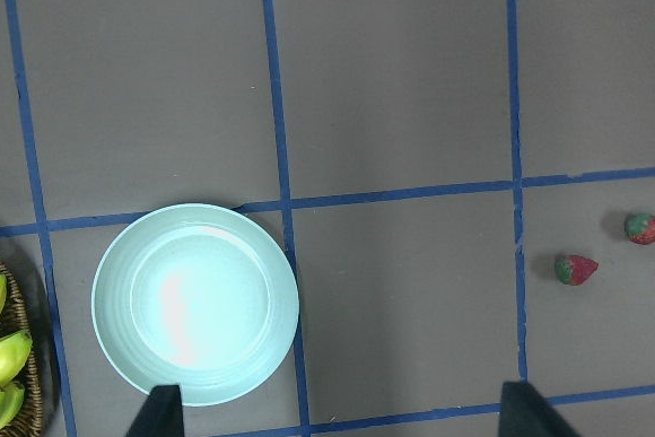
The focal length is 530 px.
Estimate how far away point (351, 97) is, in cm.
51.4
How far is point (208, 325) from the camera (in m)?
0.527
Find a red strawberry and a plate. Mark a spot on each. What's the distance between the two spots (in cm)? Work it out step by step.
Red strawberry: at (573, 268), depth ≈ 52.6 cm
Plate: at (194, 300), depth ≈ 52.3 cm
Difference in the image plane ≈ 37.8 cm
Depth difference = 52.6 - 52.3 = 0.3 cm
Distance = √(difference in the image plane² + depth difference²) = √(37.8² + 0.3²) = 37.8 cm
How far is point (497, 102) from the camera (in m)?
0.526
